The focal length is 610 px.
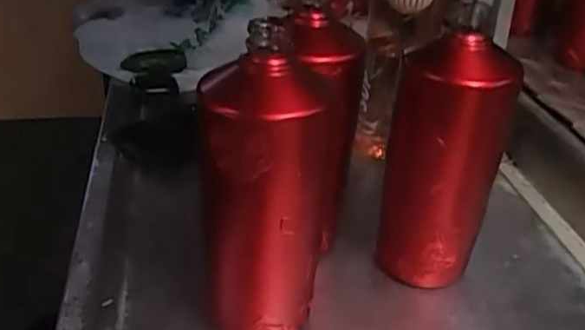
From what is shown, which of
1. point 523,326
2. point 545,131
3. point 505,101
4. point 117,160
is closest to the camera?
point 505,101

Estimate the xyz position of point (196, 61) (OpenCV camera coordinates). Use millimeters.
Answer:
(-150, -162, 952)

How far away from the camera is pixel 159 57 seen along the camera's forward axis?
36.08 inches

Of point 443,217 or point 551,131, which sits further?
point 551,131

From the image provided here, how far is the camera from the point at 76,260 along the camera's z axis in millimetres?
479

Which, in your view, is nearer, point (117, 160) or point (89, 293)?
point (89, 293)

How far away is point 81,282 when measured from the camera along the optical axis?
47.0cm

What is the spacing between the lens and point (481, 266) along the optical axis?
1.730 feet

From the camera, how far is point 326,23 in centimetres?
47.6

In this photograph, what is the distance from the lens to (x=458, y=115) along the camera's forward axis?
41.7 centimetres

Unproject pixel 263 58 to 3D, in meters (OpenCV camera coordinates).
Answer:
(-0.017, -0.061, 0.352)

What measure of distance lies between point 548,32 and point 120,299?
0.838m

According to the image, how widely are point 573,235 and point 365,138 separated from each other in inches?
10.07

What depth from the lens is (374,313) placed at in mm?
480

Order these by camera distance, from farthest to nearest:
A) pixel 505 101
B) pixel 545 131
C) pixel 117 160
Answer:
pixel 545 131 → pixel 117 160 → pixel 505 101

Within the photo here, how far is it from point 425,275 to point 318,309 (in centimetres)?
9.2

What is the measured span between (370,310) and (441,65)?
7.76 inches

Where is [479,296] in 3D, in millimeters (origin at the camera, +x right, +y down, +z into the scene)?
(154, 108, 505)

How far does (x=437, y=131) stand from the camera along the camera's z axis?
42.5 cm

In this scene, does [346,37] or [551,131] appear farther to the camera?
[551,131]

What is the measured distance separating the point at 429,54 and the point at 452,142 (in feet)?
0.264

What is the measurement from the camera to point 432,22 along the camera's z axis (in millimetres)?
726

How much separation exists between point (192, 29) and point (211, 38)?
91 millimetres
